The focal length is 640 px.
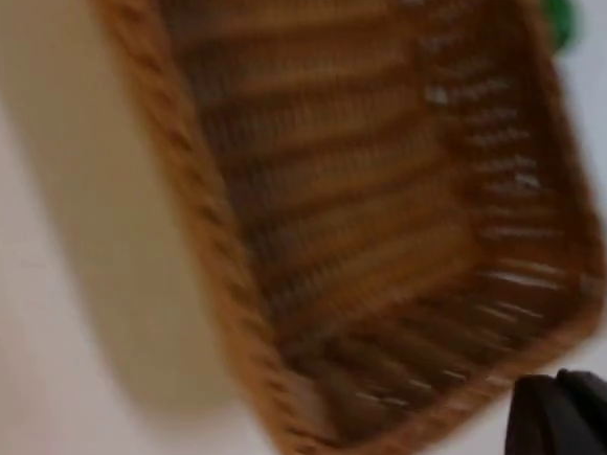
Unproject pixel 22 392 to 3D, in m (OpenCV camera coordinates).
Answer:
(-0.099, 0.058, 0.229)

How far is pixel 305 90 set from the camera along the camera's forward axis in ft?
0.926

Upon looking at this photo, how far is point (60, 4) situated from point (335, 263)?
0.493 ft

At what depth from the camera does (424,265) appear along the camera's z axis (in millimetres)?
313

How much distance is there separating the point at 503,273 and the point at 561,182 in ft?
0.176

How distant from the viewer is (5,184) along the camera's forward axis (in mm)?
231

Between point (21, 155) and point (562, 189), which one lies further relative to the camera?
point (562, 189)

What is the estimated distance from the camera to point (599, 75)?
0.404m

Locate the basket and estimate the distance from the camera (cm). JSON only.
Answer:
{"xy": [365, 212], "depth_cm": 29.7}

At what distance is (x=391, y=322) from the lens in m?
0.295

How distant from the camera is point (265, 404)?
0.209 m

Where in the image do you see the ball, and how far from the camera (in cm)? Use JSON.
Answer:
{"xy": [555, 16], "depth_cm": 35.4}

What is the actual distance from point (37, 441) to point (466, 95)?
9.53 inches

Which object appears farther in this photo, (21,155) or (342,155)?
(342,155)

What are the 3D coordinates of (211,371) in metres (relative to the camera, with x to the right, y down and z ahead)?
(-0.037, 0.059, 0.263)

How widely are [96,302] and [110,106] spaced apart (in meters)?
0.075

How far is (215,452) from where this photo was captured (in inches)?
10.30

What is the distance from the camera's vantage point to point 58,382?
235 mm
